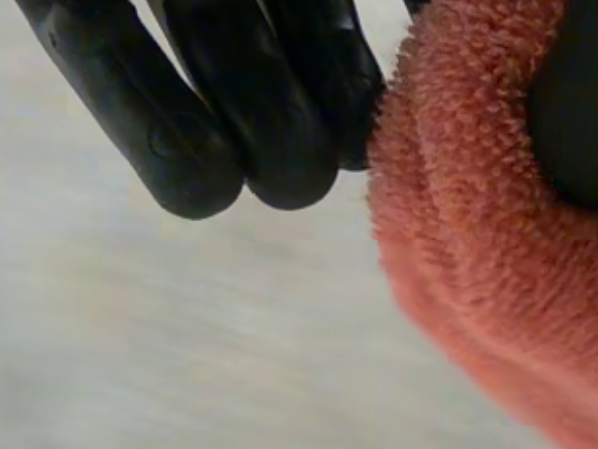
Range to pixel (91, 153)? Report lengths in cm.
56.0 centimetres.

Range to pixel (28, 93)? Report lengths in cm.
56.9 centimetres.

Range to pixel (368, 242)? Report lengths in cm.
53.2 centimetres.

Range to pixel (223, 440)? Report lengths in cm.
53.5 centimetres.

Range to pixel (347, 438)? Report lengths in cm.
52.5 centimetres.

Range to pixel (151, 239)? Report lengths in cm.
55.1 centimetres.

